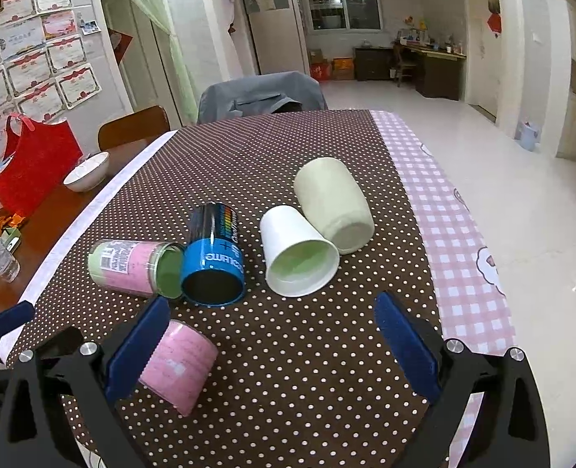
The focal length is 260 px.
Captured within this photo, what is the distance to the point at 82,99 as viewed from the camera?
2.965 feet

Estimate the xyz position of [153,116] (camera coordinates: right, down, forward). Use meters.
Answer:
(-0.547, -0.481, 0.875)

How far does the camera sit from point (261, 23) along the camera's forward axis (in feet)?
8.856

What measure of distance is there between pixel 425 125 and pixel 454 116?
0.689 meters

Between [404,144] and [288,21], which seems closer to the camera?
[404,144]

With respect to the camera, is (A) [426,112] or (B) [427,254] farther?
(A) [426,112]

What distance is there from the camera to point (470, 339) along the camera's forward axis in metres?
0.194

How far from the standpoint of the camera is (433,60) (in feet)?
8.322

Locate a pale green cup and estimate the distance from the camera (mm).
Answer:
(333,204), 268 mm

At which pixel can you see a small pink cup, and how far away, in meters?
(179, 367), 0.171 meters

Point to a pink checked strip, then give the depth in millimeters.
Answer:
(458, 235), 291 millimeters

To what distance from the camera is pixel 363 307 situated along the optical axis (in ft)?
0.813

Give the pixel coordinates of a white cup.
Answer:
(297, 252)

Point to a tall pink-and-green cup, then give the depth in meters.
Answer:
(133, 267), 0.240 meters

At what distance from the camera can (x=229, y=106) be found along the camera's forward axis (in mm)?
903

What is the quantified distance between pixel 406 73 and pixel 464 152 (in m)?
2.476

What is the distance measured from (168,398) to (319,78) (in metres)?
4.794

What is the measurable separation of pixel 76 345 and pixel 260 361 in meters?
0.162

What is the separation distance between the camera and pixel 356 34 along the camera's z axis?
3.515m

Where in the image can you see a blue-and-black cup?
(214, 256)

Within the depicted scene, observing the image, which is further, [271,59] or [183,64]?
[271,59]

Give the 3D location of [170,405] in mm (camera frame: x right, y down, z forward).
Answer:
(-109, 167, 187)

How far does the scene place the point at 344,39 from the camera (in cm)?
363.1
